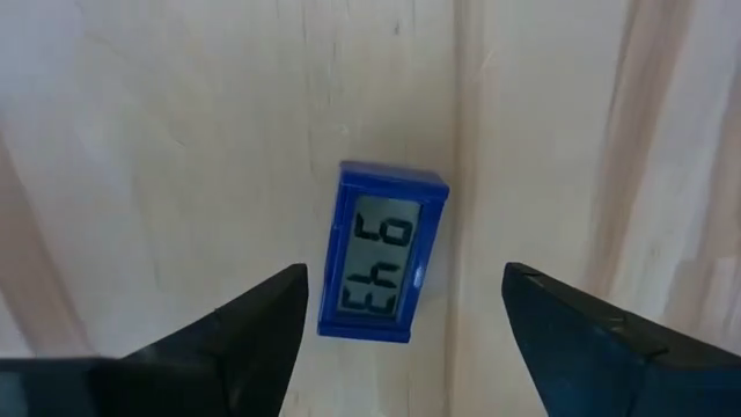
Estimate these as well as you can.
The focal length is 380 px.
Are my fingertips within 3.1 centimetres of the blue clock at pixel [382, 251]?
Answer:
yep
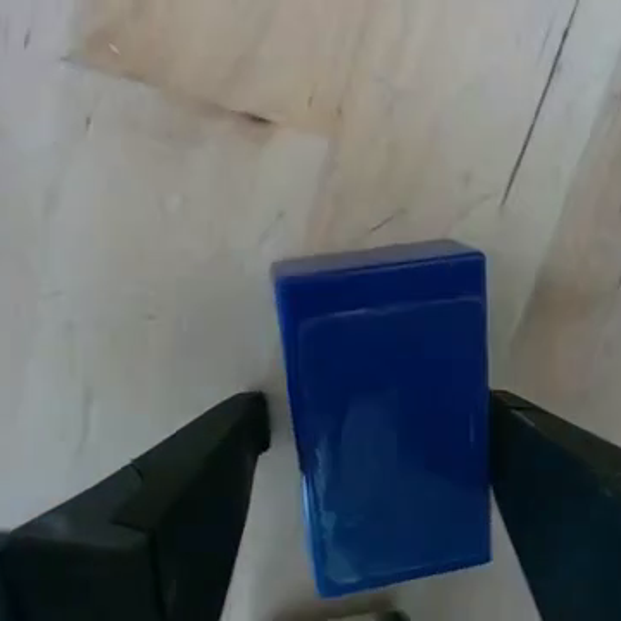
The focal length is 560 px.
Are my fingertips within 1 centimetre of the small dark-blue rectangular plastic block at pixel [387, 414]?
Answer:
nope
